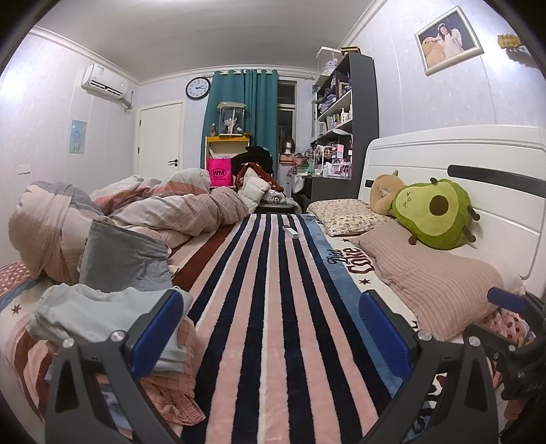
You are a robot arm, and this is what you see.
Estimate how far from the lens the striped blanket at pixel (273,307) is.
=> Approximately 18.3 inches
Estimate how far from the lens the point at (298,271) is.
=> Approximately 25.8 inches
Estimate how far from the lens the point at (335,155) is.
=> Approximately 83.4 inches
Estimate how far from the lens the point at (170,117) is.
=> Approximately 107.5 inches
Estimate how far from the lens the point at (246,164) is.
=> Approximately 83.5 inches
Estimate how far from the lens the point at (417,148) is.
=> Approximately 34.2 inches
